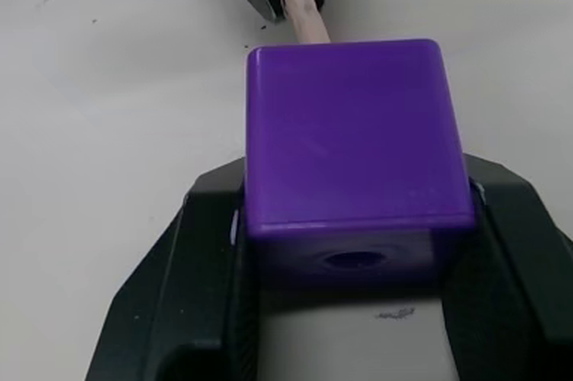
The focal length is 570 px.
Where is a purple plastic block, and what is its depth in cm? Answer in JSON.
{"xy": [357, 182], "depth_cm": 7.1}
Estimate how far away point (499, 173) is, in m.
0.077
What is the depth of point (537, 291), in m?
0.061
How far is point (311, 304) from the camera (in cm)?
8.6
